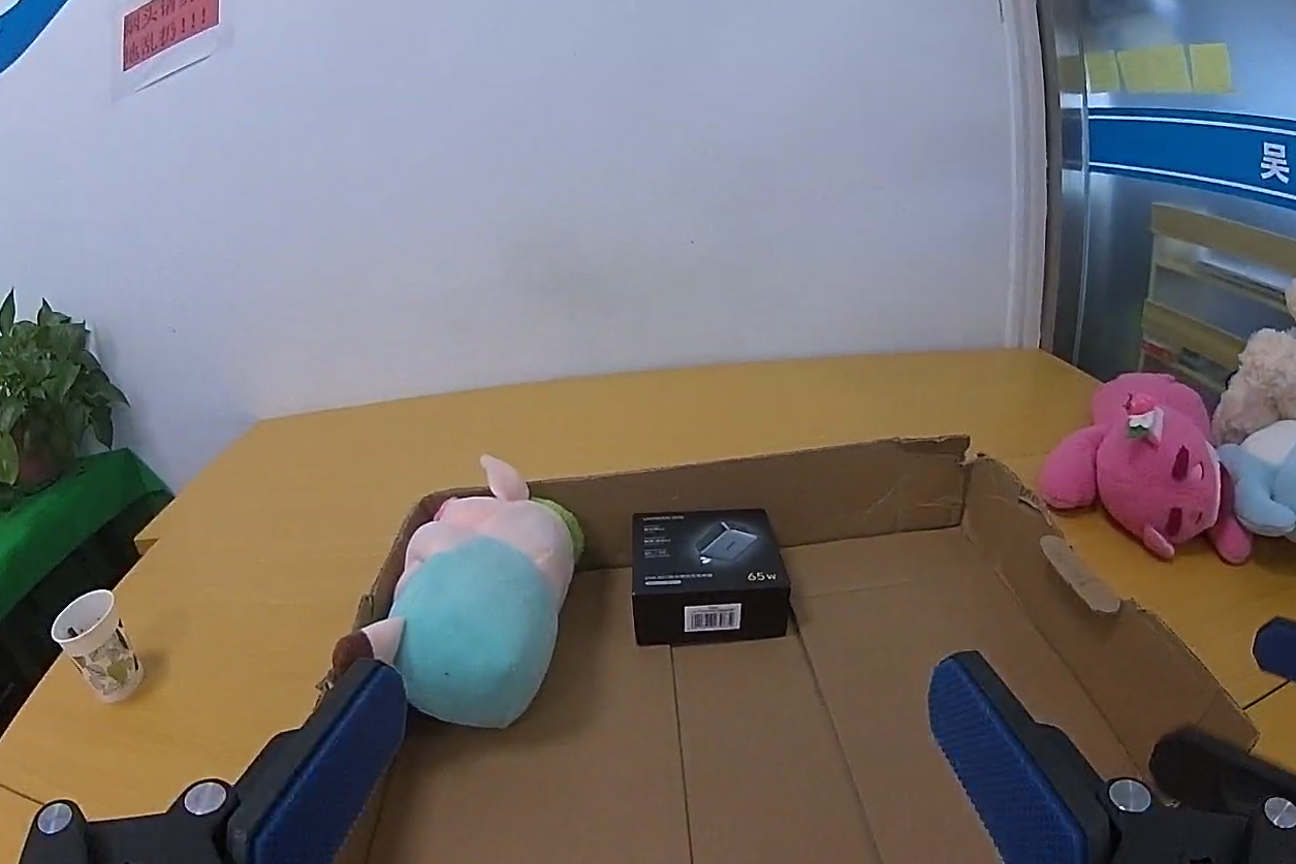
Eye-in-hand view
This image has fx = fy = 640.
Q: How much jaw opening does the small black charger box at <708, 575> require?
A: That'd be about 9.9 cm.
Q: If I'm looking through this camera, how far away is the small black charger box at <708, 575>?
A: Estimated at 40.1 cm.
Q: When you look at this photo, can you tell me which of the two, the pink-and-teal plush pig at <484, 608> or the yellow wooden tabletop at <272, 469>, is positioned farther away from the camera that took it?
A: The yellow wooden tabletop, I'd say.
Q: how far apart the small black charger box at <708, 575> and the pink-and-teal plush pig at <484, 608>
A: I'd say 14.9 cm.
